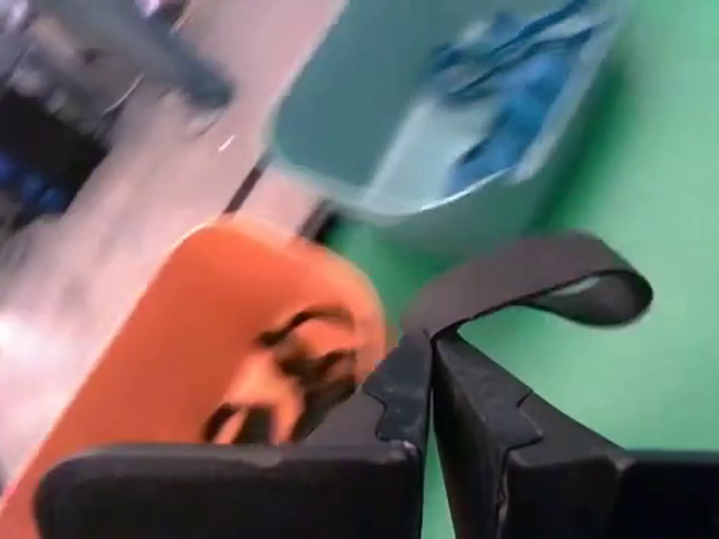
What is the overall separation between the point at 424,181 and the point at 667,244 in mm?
188

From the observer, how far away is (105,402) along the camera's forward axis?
1.116ft

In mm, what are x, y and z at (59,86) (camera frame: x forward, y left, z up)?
(2787, 1685, 1031)

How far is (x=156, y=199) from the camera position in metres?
2.19

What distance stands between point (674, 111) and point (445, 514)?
12.58 inches

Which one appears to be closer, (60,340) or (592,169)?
(592,169)

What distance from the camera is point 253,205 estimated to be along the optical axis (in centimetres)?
186.7

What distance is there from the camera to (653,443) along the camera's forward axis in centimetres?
26.2

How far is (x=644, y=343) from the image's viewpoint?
0.28m

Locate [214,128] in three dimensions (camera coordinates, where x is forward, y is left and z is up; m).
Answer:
(2.222, 0.650, 0.639)

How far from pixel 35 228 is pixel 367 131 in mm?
2779

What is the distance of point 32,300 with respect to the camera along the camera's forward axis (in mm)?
2317

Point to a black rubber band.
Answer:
[538, 282]

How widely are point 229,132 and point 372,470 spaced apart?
2.27 metres

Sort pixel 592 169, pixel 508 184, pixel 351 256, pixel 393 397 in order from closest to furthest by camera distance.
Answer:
pixel 393 397
pixel 508 184
pixel 592 169
pixel 351 256

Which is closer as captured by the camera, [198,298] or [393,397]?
[393,397]

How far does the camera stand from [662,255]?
0.30 m

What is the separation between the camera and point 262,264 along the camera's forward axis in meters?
0.35
